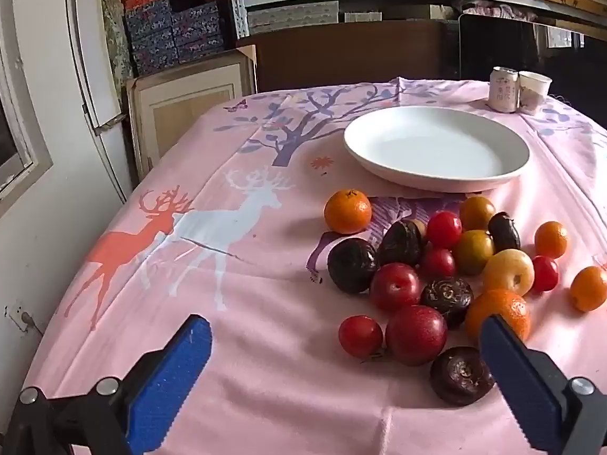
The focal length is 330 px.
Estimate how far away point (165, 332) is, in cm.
22.6
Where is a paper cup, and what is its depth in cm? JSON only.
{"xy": [533, 83], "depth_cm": 53.5}
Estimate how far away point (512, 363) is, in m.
0.08
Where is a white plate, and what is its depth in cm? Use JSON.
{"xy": [424, 147], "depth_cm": 45.1}
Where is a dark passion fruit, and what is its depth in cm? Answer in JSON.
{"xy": [350, 262], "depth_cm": 25.2}
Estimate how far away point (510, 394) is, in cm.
7.9
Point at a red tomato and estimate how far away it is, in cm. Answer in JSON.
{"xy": [444, 226], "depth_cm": 25.5}
